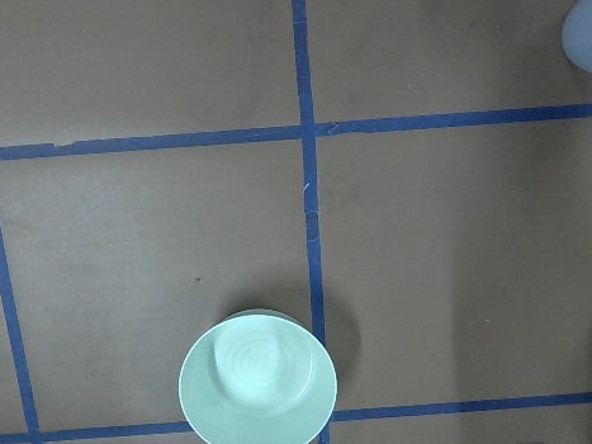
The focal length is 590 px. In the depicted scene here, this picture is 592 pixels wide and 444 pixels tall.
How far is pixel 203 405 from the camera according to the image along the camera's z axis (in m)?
0.459

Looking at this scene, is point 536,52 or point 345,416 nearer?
point 536,52

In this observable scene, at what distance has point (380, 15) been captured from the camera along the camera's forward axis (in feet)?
1.406

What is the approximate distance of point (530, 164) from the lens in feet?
1.490

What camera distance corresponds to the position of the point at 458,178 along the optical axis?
0.454m

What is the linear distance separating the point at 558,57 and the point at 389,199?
0.159 m

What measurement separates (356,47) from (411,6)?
0.154ft

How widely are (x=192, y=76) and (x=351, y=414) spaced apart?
0.301 metres

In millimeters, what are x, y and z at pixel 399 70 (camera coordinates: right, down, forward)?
(76, -110, 437)

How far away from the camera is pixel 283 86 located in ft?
1.432

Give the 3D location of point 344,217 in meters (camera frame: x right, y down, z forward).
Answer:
(0.037, -0.003, 0.458)

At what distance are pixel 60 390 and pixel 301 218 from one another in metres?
0.246

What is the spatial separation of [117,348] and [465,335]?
11.22 inches

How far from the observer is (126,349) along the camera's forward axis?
1.559 feet

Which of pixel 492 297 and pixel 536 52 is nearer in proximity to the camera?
pixel 536 52

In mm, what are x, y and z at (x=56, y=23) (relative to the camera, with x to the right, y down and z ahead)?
(-170, -141, 423)

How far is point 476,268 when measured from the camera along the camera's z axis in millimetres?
470

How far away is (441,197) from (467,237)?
3.9 centimetres

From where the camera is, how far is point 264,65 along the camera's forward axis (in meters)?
0.433

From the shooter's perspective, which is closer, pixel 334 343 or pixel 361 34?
pixel 361 34

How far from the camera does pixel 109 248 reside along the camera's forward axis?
45.8 cm
